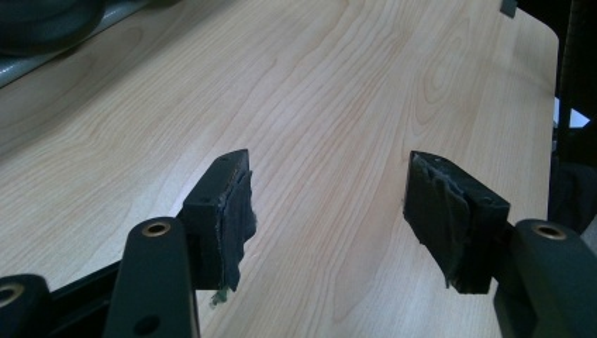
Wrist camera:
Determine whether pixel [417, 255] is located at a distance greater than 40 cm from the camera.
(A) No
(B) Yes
A
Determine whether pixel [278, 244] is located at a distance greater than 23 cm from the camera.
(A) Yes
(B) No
B
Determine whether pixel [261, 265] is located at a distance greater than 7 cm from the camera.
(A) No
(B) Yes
B
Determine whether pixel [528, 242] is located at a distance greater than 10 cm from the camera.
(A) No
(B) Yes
A
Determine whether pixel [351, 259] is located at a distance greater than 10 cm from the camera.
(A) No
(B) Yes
B
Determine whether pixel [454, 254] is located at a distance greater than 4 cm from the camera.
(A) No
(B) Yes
B
